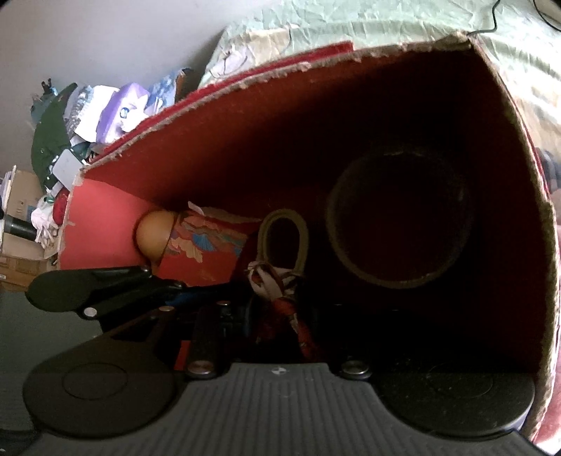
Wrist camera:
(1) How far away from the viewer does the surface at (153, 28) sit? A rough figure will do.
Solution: 15 inches
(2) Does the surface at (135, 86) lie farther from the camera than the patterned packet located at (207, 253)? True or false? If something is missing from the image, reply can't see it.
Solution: true
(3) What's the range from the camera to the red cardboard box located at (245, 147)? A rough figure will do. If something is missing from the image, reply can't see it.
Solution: 6 inches
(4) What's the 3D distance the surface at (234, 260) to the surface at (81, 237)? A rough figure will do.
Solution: 5 inches
